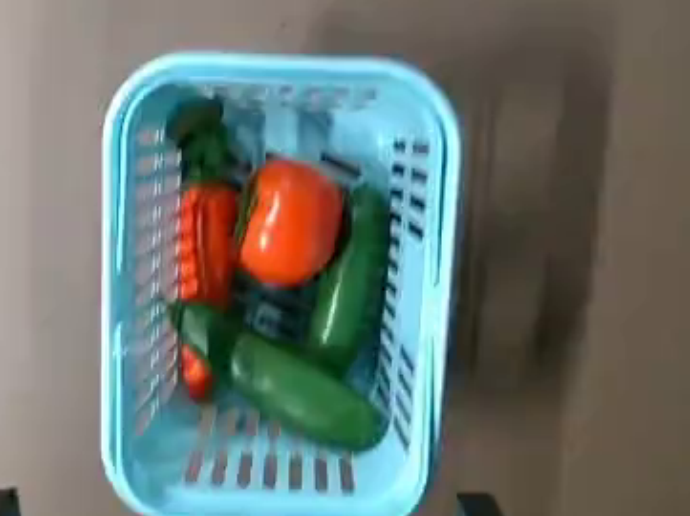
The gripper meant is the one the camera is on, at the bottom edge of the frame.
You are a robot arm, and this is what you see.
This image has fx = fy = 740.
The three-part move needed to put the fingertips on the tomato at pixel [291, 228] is 0.5 inches to the right, 0.9 inches up and 13.4 inches forward.
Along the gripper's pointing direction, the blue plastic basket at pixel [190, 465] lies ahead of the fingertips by 12.4 inches.
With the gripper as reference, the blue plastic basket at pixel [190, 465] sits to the left.
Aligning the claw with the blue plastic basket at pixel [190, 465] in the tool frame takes 2.1 inches to the left and 5.1 inches down.
